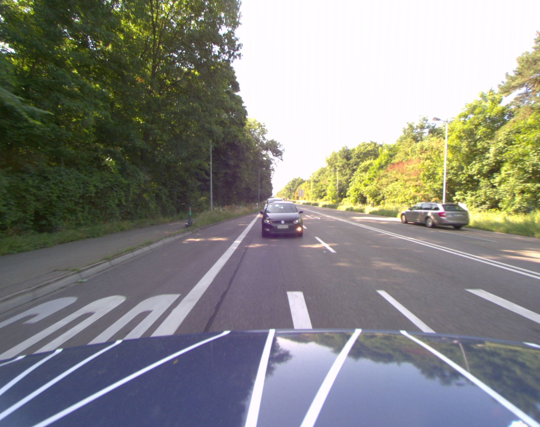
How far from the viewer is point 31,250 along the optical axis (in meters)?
7.81

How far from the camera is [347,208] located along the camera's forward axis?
38.8 metres

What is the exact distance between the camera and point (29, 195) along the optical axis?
9295mm

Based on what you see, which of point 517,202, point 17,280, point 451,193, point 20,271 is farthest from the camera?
point 451,193

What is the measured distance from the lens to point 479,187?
23793 millimetres

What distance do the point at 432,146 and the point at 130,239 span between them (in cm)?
3413

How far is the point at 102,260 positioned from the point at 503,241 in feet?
47.5

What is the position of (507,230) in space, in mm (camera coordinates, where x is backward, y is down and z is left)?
(-12449, 798, -11656)

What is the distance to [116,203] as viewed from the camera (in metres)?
13.2

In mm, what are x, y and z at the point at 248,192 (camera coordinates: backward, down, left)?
(-48277, -4048, 4055)

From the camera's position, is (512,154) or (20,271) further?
(512,154)

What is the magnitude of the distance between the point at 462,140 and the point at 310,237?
21.5 metres

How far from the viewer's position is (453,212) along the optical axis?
12.3 metres

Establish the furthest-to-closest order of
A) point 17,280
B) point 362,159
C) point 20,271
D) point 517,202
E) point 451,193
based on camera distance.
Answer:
point 362,159, point 451,193, point 517,202, point 20,271, point 17,280

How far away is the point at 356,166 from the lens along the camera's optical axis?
185 feet

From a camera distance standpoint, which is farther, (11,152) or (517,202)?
(517,202)

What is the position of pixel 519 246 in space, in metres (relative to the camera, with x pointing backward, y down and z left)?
(-9.18, 1.18, -9.04)

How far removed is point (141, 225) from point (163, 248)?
18.6 feet

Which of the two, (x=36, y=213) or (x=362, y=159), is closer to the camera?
(x=36, y=213)

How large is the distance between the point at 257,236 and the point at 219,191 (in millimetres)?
19036

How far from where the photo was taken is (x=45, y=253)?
7.97m

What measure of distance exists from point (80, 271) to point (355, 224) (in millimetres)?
14275

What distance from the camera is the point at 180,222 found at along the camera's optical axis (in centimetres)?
1834
